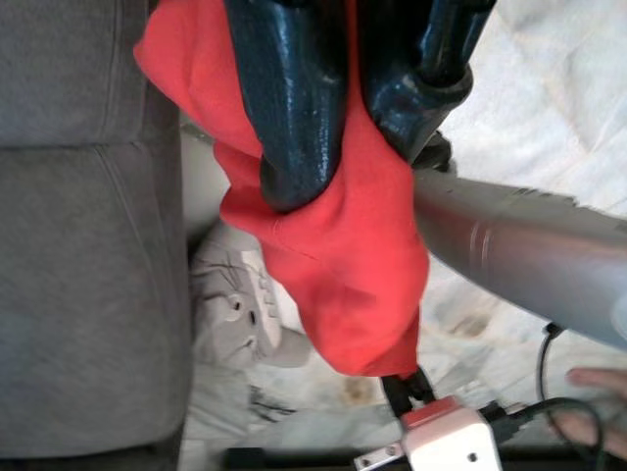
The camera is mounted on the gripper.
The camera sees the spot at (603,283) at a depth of 0.232 m.
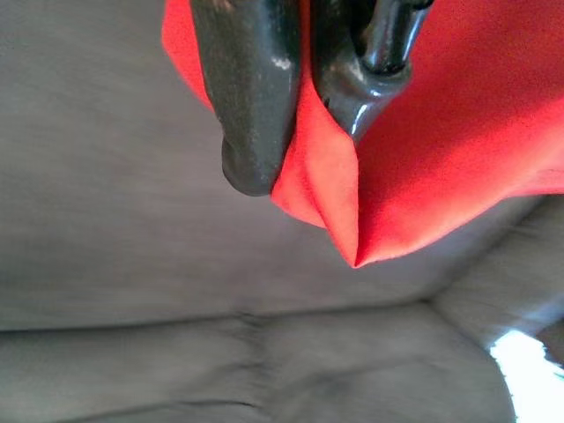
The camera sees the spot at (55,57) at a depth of 0.304 m.
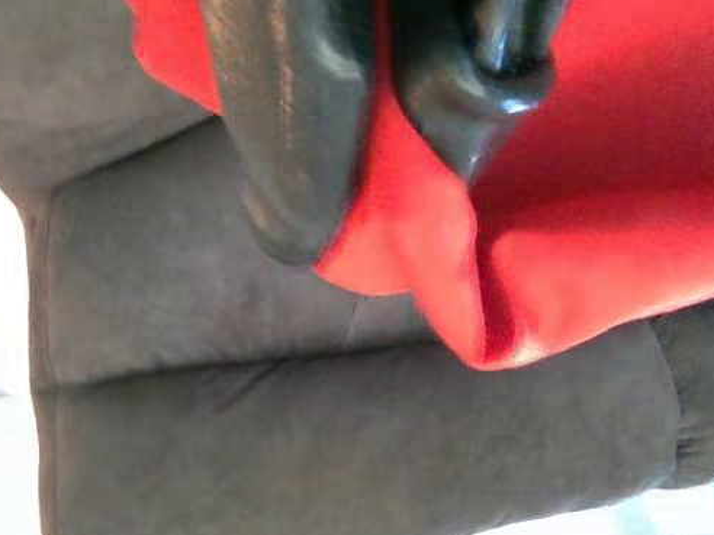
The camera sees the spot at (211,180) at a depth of 0.522 m.
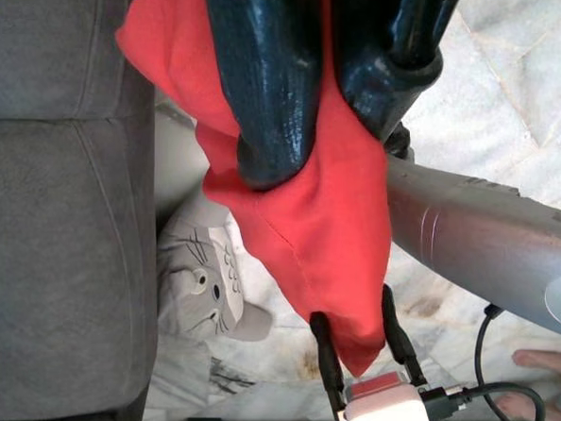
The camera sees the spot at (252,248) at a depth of 0.127 m.
